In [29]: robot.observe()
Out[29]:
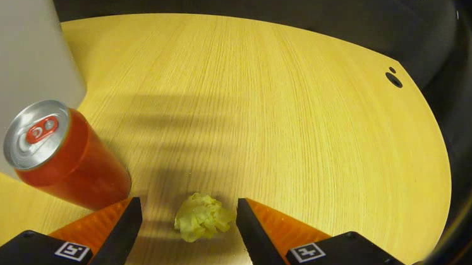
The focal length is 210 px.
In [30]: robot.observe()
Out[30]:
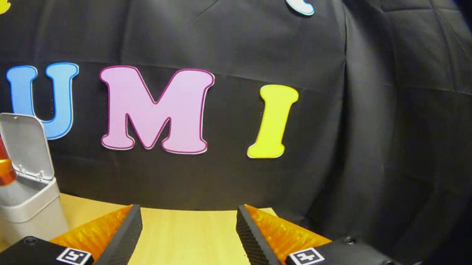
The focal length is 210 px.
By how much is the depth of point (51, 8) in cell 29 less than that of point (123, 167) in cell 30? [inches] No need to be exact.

21 in

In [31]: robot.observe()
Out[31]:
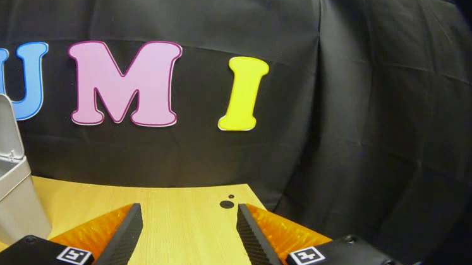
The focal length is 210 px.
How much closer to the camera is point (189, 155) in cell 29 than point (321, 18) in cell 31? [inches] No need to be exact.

21 in

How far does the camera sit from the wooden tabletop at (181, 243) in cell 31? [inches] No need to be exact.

19 in

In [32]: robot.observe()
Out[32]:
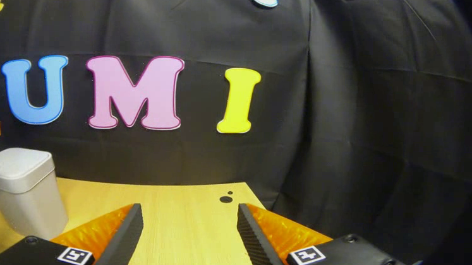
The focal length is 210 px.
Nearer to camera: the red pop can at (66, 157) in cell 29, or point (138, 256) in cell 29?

the red pop can at (66, 157) in cell 29

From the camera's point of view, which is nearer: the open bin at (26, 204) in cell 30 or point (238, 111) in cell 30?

the open bin at (26, 204) in cell 30

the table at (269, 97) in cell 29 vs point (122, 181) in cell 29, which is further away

the table at (269, 97) in cell 29

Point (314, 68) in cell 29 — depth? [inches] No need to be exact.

13 in

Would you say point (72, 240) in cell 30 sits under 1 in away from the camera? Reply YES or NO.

NO

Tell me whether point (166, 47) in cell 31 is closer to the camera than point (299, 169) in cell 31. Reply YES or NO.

YES

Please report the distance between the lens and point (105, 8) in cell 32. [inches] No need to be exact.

19 in

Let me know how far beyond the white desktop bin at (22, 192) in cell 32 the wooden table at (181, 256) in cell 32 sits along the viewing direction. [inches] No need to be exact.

9 in

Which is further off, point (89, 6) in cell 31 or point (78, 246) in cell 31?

point (89, 6) in cell 31

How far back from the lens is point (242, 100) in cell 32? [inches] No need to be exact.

32 in

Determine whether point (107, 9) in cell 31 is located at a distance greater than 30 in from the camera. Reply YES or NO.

NO

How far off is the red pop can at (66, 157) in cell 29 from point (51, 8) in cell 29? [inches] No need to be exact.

6 in

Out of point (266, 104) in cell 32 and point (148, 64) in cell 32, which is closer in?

point (148, 64) in cell 32

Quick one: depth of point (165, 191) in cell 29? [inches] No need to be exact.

6 in

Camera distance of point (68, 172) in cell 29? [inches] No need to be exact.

3 in

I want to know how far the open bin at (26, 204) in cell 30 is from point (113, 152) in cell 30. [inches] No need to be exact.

16 in

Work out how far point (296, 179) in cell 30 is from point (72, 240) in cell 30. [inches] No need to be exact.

35 in

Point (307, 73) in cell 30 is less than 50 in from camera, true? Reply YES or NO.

YES

